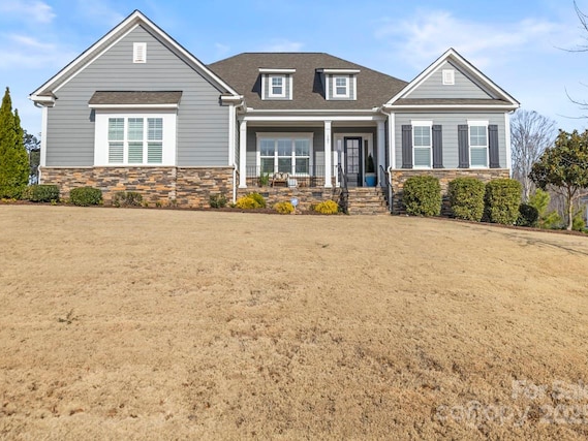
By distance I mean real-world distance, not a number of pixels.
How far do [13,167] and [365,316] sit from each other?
1398cm

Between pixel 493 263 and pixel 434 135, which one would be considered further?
pixel 434 135

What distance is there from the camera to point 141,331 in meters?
4.81

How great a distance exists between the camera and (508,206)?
14845 mm

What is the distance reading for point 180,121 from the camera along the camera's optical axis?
16.0 metres

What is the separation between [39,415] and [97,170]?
1342 centimetres

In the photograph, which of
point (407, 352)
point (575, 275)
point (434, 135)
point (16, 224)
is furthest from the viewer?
point (434, 135)

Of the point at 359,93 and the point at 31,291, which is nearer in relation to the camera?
the point at 31,291

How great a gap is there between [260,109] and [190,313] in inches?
522

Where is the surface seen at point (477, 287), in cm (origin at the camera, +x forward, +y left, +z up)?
(671, -267, -97)

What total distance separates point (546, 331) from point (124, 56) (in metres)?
15.9

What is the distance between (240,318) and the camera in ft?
17.1

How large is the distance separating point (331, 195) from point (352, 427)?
44.0 ft

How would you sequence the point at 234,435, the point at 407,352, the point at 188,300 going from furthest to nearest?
the point at 188,300, the point at 407,352, the point at 234,435

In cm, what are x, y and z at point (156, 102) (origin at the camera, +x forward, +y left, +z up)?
(1540, 461, 395)

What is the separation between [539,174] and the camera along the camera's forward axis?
1713cm

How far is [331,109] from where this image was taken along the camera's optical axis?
17.7m

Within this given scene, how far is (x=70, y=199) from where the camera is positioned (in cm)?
1467

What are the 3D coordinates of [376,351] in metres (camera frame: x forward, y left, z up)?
(4.64, -0.83, -1.32)

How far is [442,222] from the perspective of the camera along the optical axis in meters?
13.3

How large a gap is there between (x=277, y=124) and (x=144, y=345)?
48.9 ft

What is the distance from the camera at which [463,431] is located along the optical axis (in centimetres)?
348
